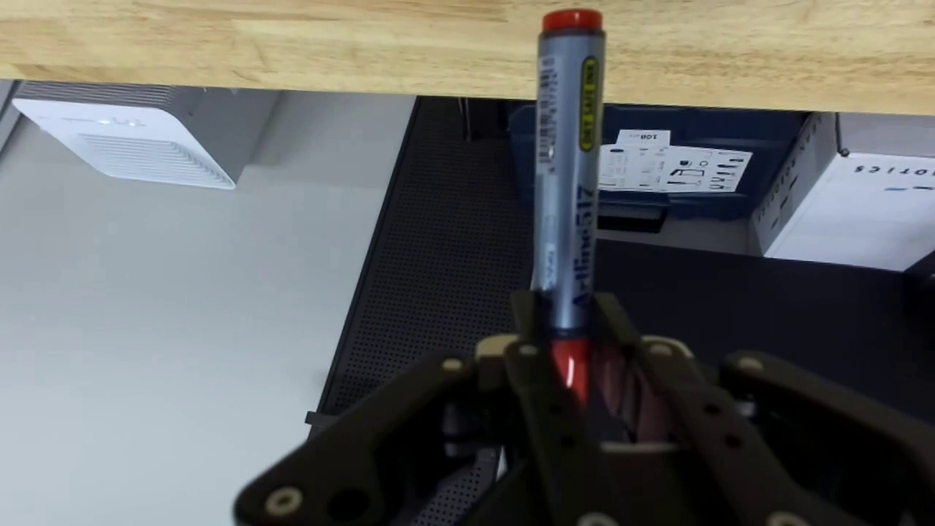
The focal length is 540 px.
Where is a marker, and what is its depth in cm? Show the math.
Pixel: (571, 183)
Opposite edges: (534, 202), (596, 205)
Span in pixels = √((596 − 534)² + (205 − 202)²) = 62 px
Physical span ≈ 1.8 cm
Distance = focal length × physical span ÷ span in pixels = 540 × 1.8 ÷ 62 = 15.7 cm
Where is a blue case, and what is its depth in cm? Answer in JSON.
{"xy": [767, 139], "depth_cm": 70.7}
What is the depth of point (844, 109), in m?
0.36
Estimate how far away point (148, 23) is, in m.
0.42
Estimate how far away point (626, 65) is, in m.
0.37
